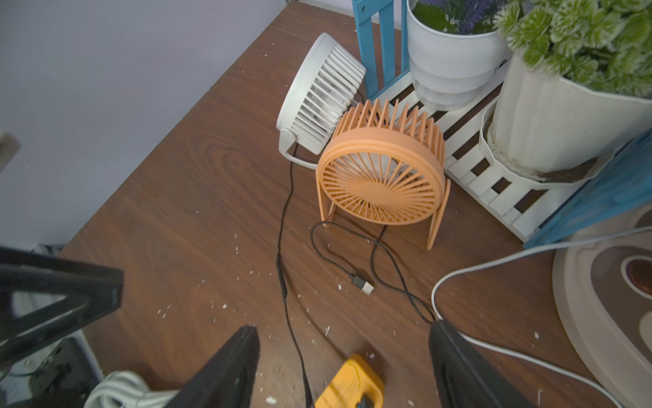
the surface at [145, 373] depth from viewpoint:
12.2 inches
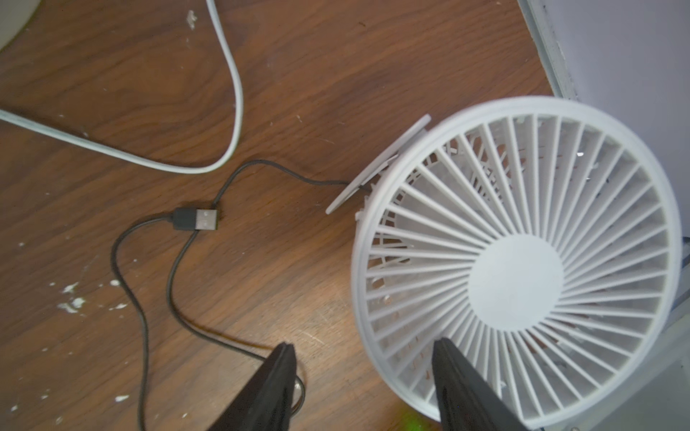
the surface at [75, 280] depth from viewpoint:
6.4 inches
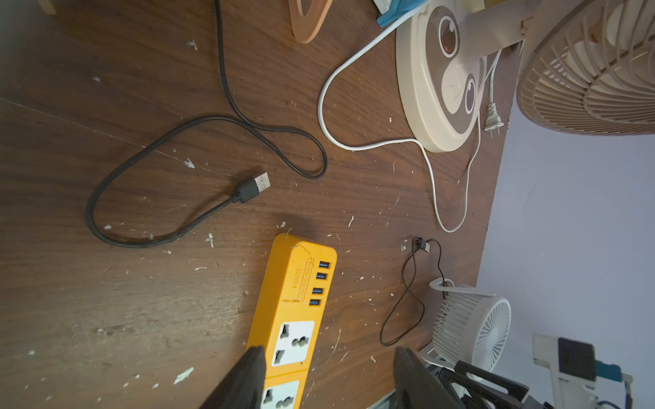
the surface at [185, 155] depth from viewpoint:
5.8 inches
